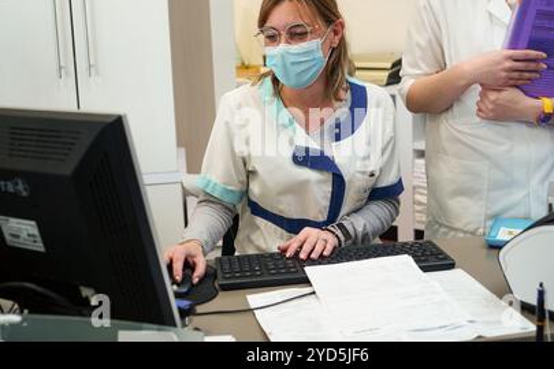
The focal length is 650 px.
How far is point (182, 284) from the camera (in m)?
1.17
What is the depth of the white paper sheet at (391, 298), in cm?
104.9
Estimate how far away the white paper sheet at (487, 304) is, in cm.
105.0
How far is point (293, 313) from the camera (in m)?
1.02
